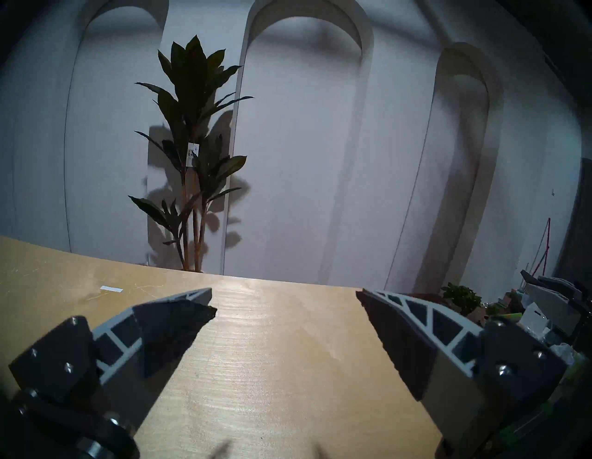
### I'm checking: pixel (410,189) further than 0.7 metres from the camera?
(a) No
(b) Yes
b

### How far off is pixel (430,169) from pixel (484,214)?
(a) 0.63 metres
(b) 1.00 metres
a

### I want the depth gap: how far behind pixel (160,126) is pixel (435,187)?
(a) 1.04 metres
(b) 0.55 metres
b

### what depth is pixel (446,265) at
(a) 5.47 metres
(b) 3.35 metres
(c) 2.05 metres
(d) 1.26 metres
c

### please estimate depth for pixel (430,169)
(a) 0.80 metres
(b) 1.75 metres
b

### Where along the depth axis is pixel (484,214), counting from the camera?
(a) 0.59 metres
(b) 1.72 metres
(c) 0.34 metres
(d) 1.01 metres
b

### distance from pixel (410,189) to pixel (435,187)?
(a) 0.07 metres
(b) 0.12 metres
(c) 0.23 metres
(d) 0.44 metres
d

